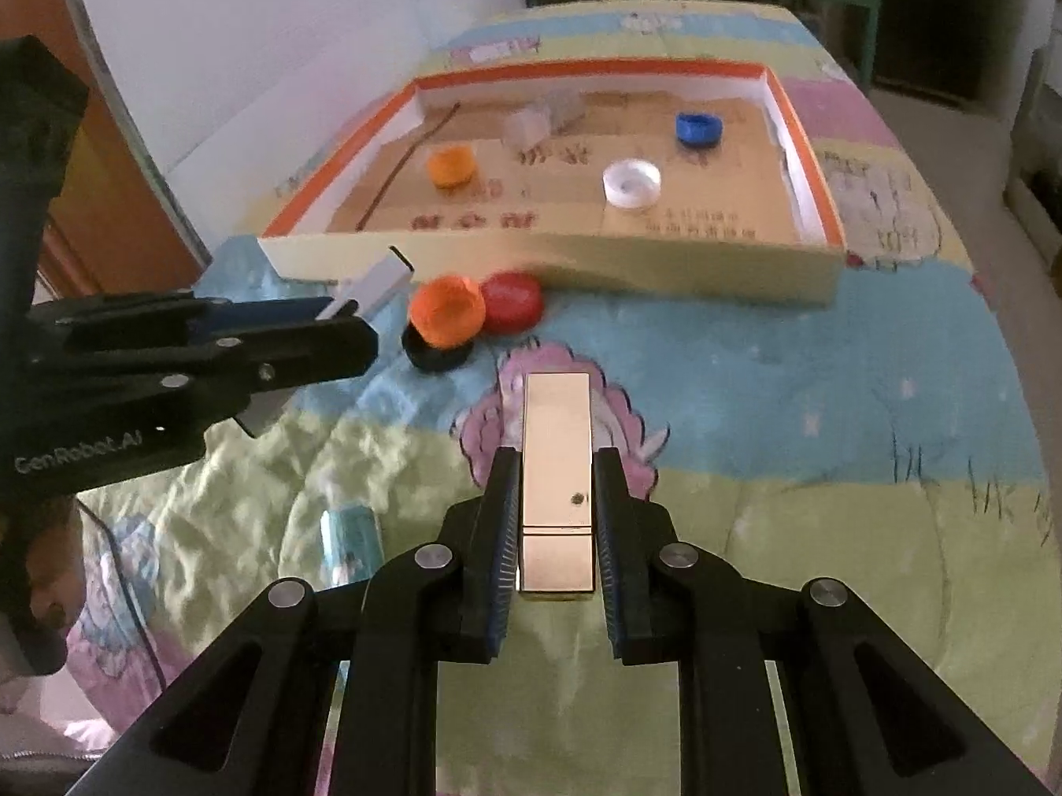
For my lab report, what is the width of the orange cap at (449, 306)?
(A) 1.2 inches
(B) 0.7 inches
(A) 1.2 inches
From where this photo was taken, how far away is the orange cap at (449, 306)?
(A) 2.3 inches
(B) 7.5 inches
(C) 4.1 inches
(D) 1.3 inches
(B) 7.5 inches
